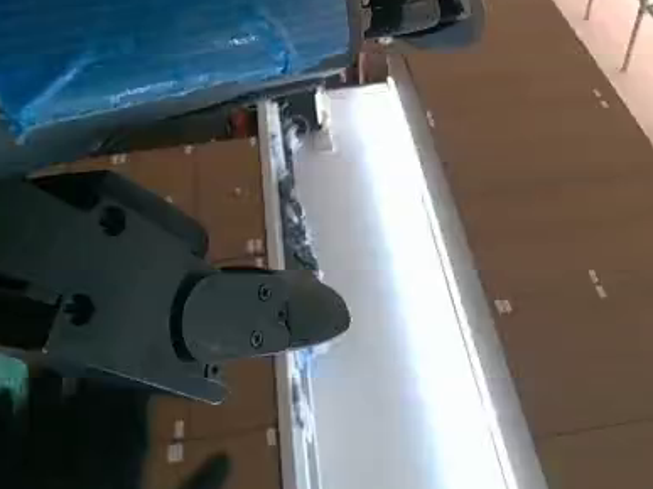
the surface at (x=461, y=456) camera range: 6 feet
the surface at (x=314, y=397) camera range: 7 feet
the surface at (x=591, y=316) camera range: 7 feet
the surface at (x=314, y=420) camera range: 7 feet
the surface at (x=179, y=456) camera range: 6 feet
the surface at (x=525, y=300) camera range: 7 feet
